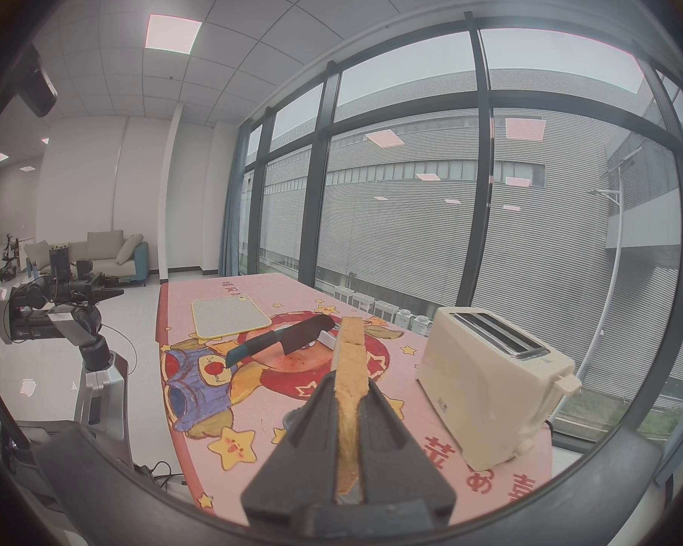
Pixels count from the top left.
In this picture, how far from the camera is point (381,220)?
a) 1.9 feet b) 4.9 feet c) 3.1 feet d) 7.8 feet
b
In this picture, how far from the camera is point (208,360)?
a) 2.1 feet b) 1.1 feet c) 4.1 feet
b
In this picture, how far from the camera is point (477,119)?
a) 2.9 feet b) 1.9 feet
a
In this picture, how far from the camera is point (211,189)?
a) 20.5 feet b) 10.0 feet
b
